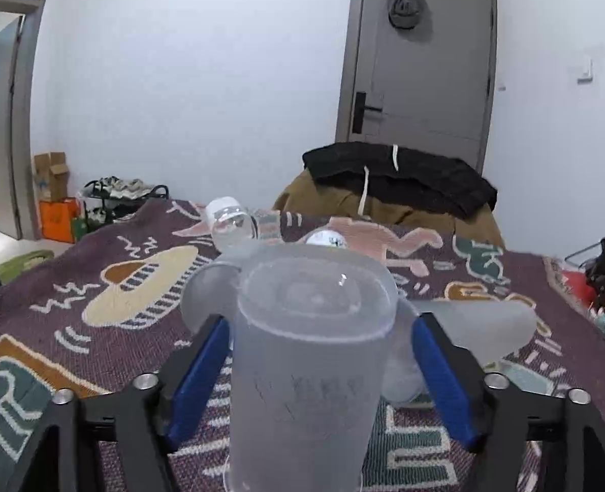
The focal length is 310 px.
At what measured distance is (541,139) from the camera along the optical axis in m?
0.982

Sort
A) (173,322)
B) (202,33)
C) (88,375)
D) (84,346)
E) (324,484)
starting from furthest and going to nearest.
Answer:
1. (202,33)
2. (173,322)
3. (84,346)
4. (88,375)
5. (324,484)

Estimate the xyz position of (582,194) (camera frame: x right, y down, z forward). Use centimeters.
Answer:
(94.6, -16.6, 73.1)

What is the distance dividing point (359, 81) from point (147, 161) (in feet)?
4.696

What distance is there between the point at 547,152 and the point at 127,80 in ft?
7.909

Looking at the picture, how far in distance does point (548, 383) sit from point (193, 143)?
6.460 feet

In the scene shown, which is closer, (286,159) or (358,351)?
(358,351)

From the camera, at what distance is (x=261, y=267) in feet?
0.362

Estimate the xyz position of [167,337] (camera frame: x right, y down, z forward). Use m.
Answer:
(-0.133, 0.090, 0.279)

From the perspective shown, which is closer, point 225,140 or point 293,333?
point 293,333

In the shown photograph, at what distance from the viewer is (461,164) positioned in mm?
676

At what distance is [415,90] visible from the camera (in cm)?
149.8

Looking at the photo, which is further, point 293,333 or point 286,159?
point 286,159

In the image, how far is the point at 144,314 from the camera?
0.998 feet

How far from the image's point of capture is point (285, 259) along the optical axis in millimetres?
116

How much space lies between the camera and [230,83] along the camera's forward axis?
161.9cm

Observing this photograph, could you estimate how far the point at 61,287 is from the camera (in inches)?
12.00

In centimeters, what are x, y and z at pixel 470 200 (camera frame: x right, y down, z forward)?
(36.8, -9.9, 61.2)

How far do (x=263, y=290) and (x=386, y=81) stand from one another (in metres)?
1.739

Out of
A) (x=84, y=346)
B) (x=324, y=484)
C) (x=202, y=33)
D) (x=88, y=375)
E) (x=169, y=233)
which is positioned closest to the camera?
(x=324, y=484)

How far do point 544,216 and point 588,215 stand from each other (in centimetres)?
27.6

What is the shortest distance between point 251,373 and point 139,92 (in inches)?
85.77

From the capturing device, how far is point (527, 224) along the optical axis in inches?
43.41
